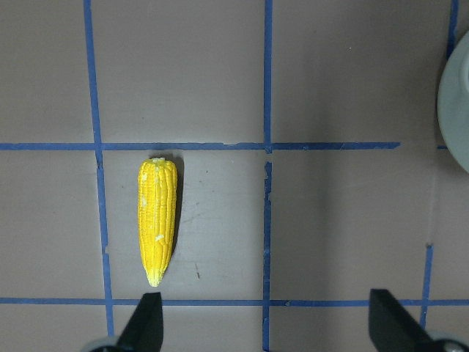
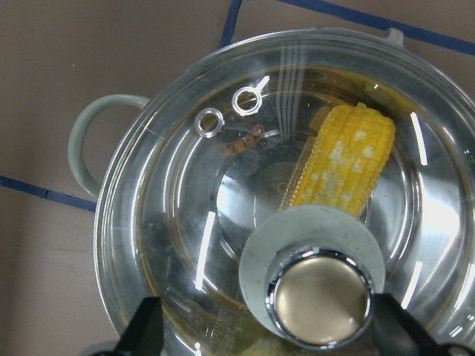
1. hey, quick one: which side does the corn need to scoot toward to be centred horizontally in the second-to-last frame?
right
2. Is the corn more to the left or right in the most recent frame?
right
